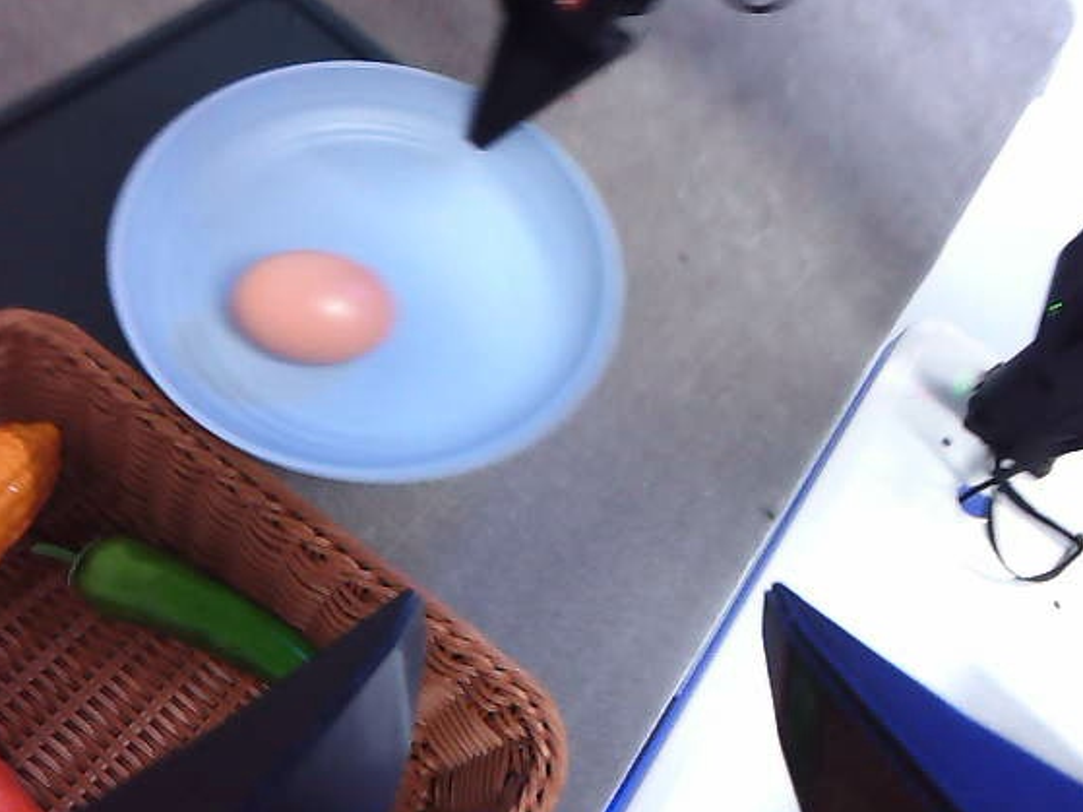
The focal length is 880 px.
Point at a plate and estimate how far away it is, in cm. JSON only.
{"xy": [345, 157], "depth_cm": 39.6}
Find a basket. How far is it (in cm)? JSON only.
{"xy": [84, 698], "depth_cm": 34.1}
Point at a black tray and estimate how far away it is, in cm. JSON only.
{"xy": [45, 165], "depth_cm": 44.8}
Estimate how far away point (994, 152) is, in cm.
67.4
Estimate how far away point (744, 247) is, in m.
0.561
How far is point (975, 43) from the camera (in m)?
0.732
